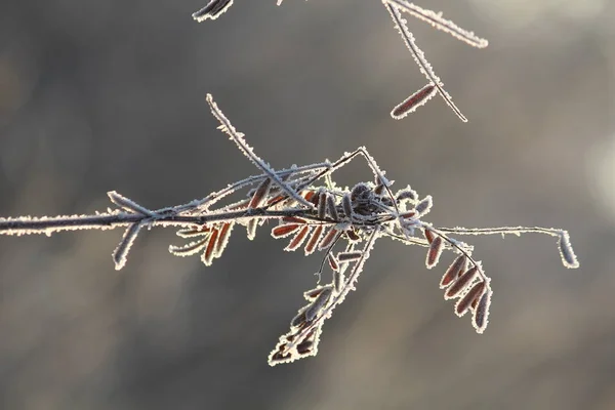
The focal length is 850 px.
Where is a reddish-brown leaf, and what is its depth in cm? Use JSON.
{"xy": [482, 312], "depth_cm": 27.1}
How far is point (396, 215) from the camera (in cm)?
25.5
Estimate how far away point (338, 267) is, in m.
0.273
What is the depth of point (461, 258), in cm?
27.1
